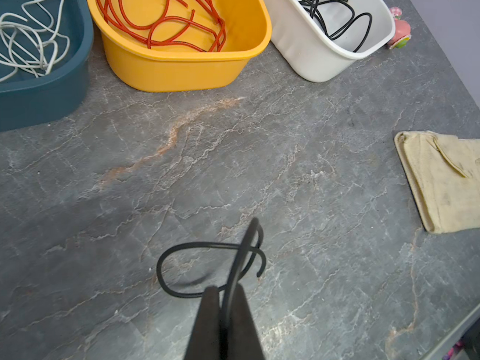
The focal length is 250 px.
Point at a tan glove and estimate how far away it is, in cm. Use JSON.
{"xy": [466, 190], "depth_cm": 35.8}
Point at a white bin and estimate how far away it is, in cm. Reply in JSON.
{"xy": [317, 57], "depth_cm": 29.2}
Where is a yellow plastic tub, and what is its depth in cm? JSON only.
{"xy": [163, 68], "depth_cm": 20.7}
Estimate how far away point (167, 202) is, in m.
0.220
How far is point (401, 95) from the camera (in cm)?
40.0
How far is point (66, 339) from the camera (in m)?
0.167
